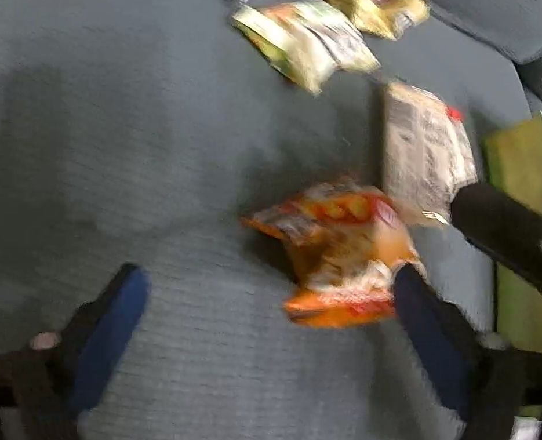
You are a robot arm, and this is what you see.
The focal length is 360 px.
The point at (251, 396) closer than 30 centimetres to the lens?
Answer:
Yes
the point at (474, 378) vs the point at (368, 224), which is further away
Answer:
The point at (368, 224)
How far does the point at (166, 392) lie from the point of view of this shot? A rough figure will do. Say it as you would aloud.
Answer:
Fifteen centimetres
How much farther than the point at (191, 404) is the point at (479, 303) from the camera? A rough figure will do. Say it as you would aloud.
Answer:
Ten centimetres
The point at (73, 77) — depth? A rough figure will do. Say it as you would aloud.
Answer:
Seventeen centimetres
